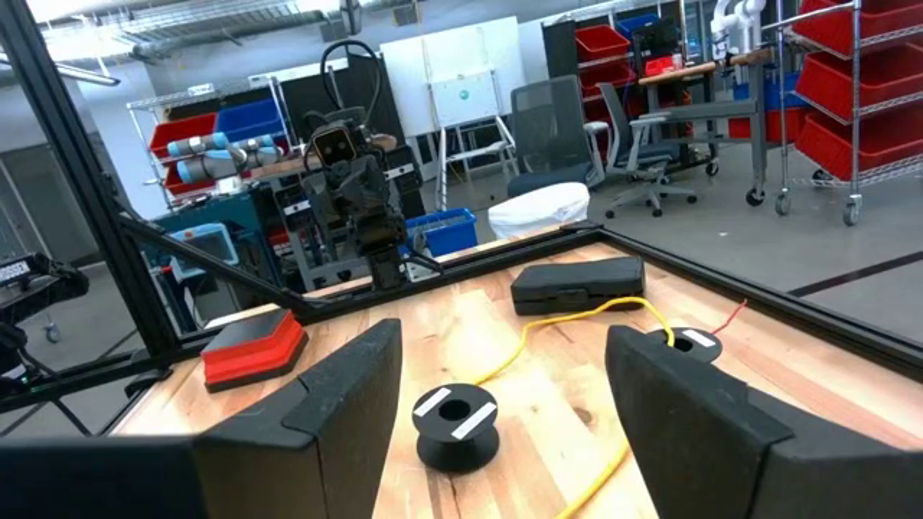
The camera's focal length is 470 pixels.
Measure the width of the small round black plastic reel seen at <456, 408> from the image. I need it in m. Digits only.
0.057

